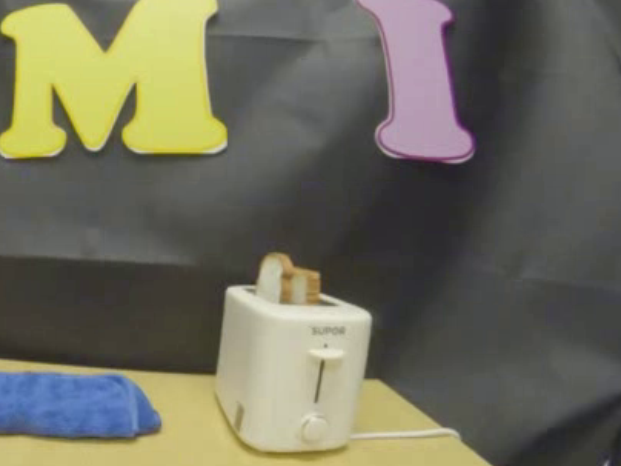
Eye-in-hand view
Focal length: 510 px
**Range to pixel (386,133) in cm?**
~72.9 centimeters

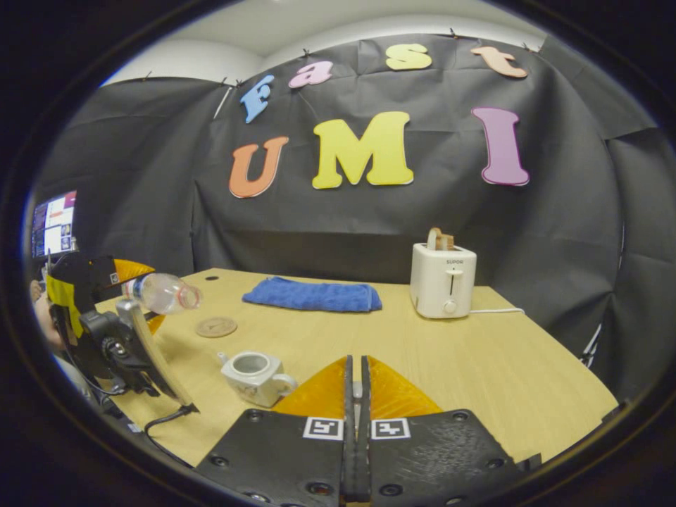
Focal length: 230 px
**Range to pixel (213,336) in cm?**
~37.0 centimeters

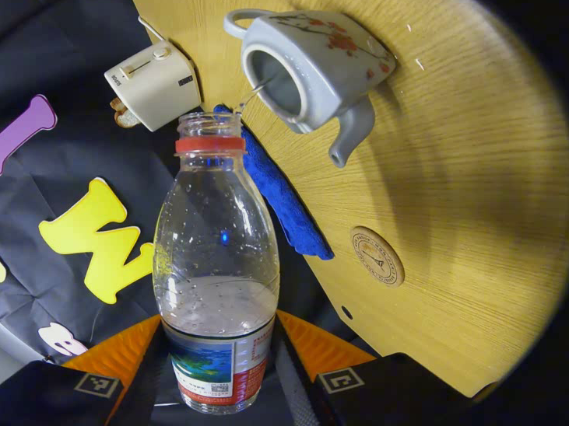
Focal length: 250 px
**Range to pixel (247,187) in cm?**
~9.8 centimeters

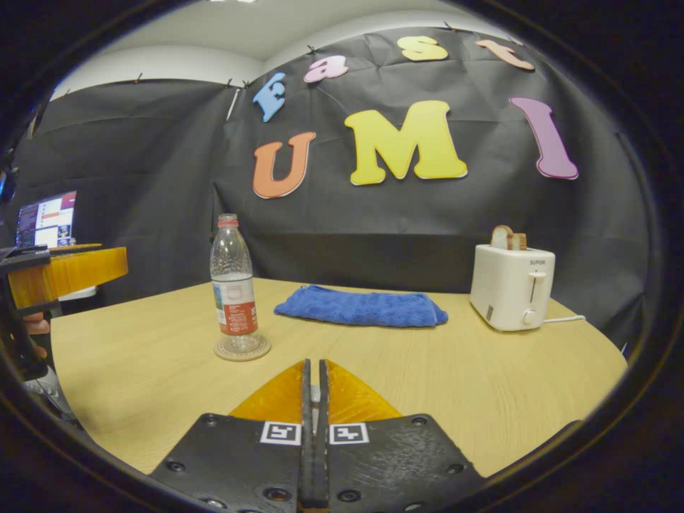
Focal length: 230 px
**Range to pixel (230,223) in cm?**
~29.2 centimeters

